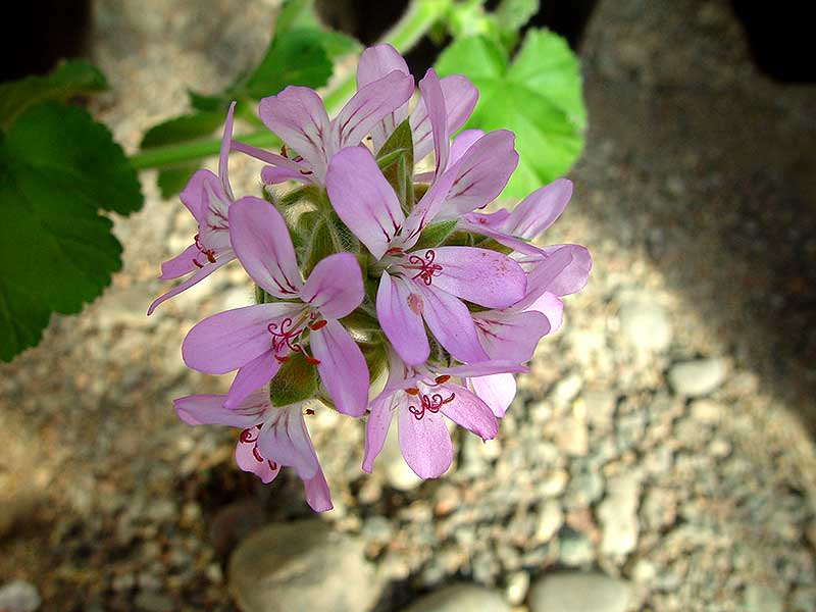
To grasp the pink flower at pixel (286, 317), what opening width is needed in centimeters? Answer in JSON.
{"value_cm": 2.3}
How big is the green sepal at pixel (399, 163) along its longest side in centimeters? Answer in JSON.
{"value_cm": 1.1}
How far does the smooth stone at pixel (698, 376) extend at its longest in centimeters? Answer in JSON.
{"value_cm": 1.5}
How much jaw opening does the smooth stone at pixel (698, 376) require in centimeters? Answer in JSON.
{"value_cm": 0.9}
